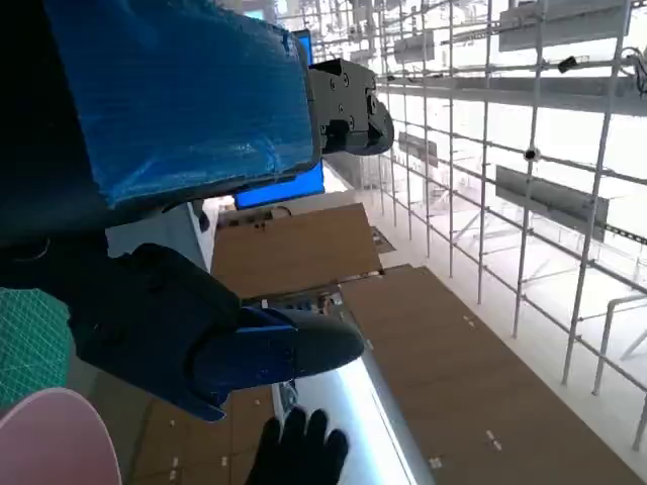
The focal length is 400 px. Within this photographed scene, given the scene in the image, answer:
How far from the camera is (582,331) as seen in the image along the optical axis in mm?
2747

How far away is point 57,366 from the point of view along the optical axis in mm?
447

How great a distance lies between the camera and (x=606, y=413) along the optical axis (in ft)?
7.79

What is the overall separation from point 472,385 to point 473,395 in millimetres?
75

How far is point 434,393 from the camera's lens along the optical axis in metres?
2.29

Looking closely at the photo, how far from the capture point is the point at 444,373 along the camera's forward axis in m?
2.41

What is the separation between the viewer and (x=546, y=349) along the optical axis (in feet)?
9.26

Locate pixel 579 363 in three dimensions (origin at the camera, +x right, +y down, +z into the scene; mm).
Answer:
(1743, 800, 2657)

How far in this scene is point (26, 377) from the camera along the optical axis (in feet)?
1.28

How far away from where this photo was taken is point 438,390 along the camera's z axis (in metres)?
2.31

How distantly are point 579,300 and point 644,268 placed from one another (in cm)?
42.9

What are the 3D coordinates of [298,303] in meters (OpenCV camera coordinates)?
(-0.181, 0.452, 3.068)

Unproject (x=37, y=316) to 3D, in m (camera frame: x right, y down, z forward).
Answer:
(-0.310, 0.078, 0.429)

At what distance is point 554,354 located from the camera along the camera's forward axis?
109.00 inches
